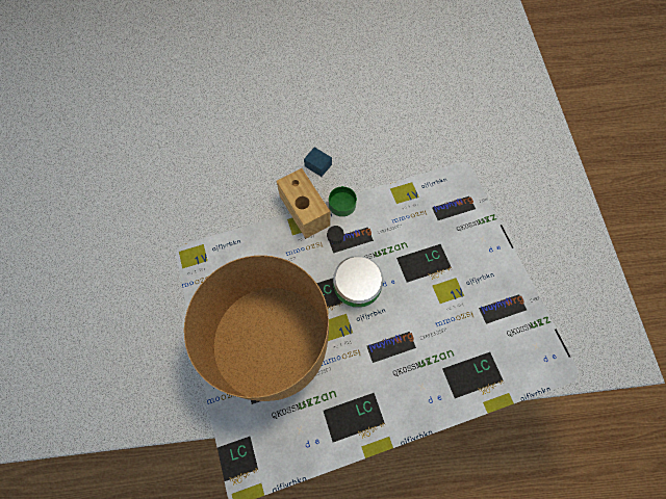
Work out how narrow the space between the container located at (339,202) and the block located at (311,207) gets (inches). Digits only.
0.6
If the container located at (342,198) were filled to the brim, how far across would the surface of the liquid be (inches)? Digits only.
2.0
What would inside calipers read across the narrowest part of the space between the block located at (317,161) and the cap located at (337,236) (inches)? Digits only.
4.5
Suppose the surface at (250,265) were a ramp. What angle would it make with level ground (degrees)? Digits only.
89
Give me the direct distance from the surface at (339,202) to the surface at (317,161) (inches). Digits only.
3.5
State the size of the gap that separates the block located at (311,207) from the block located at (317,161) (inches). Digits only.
1.3
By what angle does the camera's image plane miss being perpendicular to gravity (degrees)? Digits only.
22
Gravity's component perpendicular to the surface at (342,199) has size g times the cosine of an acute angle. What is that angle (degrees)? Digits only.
1
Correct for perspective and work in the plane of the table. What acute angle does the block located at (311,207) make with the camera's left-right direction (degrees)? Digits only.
60
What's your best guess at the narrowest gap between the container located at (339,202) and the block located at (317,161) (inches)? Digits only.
1.8
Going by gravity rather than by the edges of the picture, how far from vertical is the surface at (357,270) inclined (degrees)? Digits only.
90
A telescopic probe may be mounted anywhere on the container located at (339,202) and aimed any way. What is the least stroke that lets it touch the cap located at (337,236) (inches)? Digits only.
1.0
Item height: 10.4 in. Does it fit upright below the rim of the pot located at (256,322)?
No.
